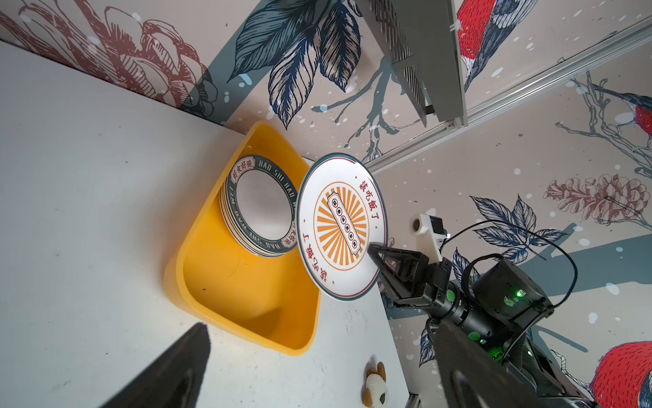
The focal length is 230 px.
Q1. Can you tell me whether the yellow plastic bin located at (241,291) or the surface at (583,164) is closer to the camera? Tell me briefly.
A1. Pretty sure it's the yellow plastic bin located at (241,291).

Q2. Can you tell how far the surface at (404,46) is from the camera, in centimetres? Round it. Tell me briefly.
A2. Roughly 23 centimetres.

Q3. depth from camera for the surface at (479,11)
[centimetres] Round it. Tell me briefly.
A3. About 42 centimetres.

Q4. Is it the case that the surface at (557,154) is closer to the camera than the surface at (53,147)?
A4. No.

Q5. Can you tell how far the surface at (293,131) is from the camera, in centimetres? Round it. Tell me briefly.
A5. Estimated at 59 centimetres.

